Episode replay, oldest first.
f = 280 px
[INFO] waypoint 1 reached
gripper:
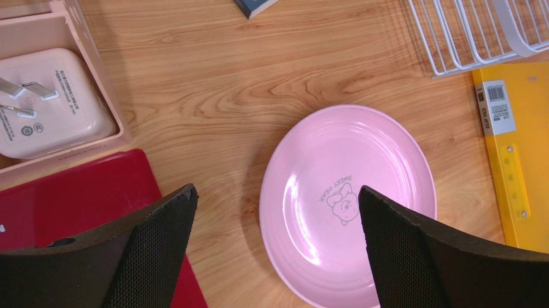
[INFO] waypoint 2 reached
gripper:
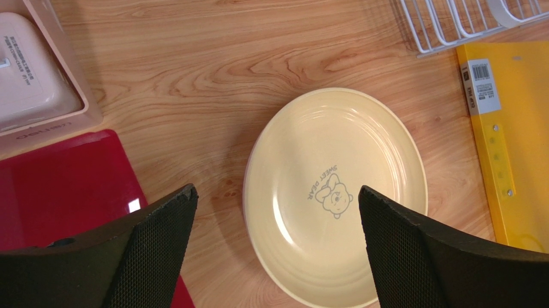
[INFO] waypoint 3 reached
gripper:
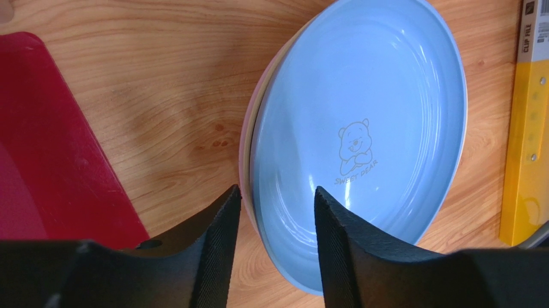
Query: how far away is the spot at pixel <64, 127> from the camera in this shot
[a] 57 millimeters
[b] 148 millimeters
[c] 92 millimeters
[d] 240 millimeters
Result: b
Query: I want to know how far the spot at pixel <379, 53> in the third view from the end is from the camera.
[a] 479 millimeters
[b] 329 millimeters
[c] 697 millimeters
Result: b
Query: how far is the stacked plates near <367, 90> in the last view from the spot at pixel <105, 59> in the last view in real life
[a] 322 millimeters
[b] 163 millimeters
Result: b
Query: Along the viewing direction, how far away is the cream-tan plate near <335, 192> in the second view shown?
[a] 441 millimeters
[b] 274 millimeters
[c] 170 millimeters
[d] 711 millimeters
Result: b
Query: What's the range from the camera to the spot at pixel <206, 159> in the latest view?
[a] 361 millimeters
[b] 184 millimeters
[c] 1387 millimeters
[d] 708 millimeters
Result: b
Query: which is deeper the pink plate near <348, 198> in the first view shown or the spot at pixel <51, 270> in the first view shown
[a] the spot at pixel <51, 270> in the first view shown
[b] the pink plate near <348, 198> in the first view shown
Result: b
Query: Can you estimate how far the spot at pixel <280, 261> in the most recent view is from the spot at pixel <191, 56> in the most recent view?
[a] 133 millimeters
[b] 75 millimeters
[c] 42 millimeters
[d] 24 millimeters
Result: a
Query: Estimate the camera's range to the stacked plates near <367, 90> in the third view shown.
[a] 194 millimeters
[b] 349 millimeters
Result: a
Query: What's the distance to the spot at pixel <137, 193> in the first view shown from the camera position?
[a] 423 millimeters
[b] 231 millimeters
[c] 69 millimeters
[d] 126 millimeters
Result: b
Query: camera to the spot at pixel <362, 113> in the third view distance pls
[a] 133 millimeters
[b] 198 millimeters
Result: b
